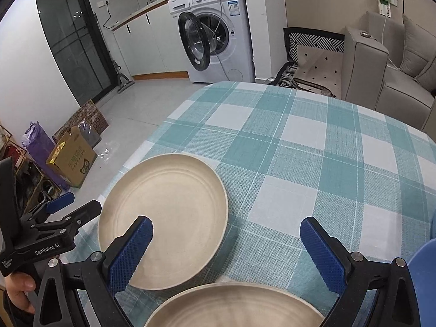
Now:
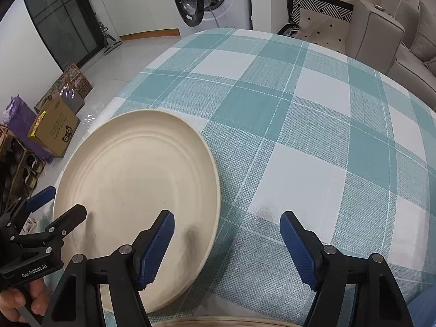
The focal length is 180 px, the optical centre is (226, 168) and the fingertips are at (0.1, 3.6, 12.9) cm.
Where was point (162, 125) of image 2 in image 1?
[187, 165]
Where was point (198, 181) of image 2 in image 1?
[214, 201]
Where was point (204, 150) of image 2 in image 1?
[218, 181]
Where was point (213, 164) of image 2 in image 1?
[224, 191]
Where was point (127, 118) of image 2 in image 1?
[160, 159]
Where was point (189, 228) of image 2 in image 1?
[207, 230]
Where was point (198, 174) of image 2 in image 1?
[214, 197]
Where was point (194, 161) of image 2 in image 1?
[211, 188]
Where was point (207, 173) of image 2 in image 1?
[220, 196]
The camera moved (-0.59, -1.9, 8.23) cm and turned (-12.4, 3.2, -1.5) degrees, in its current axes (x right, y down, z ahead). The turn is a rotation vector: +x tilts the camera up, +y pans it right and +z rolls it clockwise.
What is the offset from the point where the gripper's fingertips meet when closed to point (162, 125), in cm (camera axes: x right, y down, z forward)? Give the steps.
In image 1: (187, 165)
Lens distortion: too large to triangulate
Estimated depth: about 17.2 cm
Right of the camera: about -6.5 cm
Down from the camera: about -4.3 cm
Offset = (right, down, depth) - fingertips = (-6.5, -4.3, 17.2) - (0.1, 3.6, 12.9) = (-6.6, -7.9, 4.3) cm
Between the fingers? no
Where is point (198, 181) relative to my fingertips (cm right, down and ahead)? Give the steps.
In image 1: (214, 201)
Lens distortion: small
With the camera's turn undone = (214, 201) rotated by (12.4, -3.2, 1.5) degrees = (204, 161)
Shift in y = 161 - 181 = -20 px
Pixels from centre = 161 - 168 = -7 px
Depth = (focal length * move down - pixels from centre * move ahead) / shift = (180 * (-1.9) - (-7) * 8.23) / (-20) = (-342 - (-57.61)) / (-20) = -284.39 / (-20) = 14.2 cm
Right of the camera = (x - centre x) * depth / focal length = (198 - 226) * 14.2 / 180 = -2.2 cm
Down from the camera = (y - centre y) * depth / focal length = (181 - 168) * 14.2 / 180 = 1.0 cm
Offset = (right, down, depth) - fingertips = (-2.2, 1.0, 14.2) - (0.1, 3.6, 12.9) = (-2.3, -2.6, 1.3) cm
Between the fingers? no
